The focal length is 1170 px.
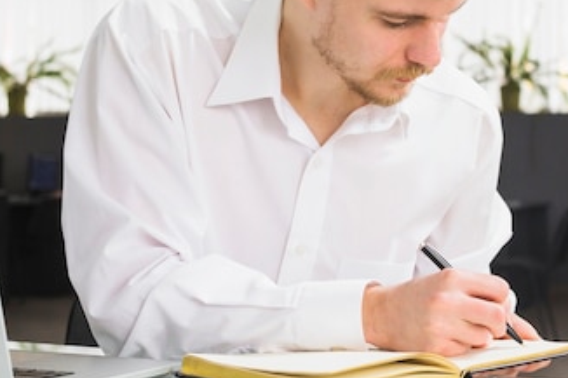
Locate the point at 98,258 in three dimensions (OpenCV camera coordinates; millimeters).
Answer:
(-220, 82, 1391)

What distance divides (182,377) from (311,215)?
443mm

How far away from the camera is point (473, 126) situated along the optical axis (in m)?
1.65

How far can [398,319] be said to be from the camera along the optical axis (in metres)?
1.21

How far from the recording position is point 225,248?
158 centimetres

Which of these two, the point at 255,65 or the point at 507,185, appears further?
the point at 507,185

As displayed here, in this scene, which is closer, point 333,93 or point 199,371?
point 199,371

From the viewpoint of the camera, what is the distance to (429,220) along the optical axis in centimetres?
165

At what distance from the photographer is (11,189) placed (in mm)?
8945

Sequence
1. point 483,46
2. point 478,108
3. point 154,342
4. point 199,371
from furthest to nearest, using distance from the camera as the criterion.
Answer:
point 483,46 > point 478,108 > point 154,342 > point 199,371

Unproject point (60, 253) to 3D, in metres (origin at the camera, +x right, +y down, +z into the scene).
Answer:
(-1.55, 0.44, 8.11)

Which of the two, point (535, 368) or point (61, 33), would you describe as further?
point (61, 33)

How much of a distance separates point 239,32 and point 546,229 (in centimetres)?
567

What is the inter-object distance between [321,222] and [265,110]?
0.17m

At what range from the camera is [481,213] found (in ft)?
5.47

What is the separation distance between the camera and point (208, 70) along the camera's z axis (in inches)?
61.7

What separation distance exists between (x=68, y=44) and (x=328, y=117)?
33.6 feet

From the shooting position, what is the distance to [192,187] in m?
1.46

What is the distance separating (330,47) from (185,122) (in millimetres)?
223

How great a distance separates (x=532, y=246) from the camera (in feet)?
23.1

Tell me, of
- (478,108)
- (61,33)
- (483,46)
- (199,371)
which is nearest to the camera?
(199,371)

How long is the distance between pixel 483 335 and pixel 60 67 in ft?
31.3

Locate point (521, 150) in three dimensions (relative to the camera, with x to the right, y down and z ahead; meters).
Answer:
(1.69, -0.27, 8.34)
